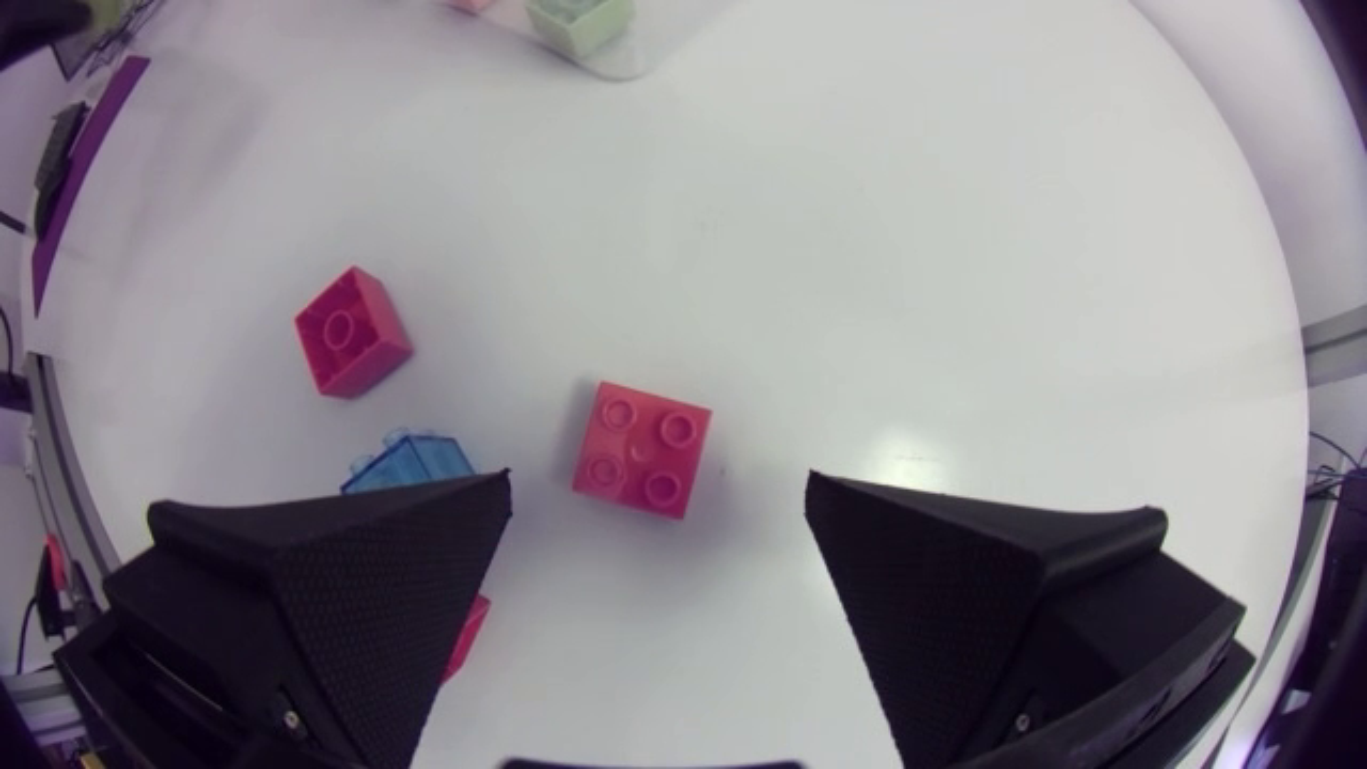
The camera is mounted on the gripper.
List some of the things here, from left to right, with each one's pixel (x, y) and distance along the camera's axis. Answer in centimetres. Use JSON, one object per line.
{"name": "red toy brick", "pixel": [353, 334], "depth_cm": 13.4}
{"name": "blue toy brick", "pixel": [406, 460], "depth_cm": 11.8}
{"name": "red toy brick", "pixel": [481, 605], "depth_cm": 13.4}
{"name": "red toy brick", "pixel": [643, 451], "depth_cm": 12.8}

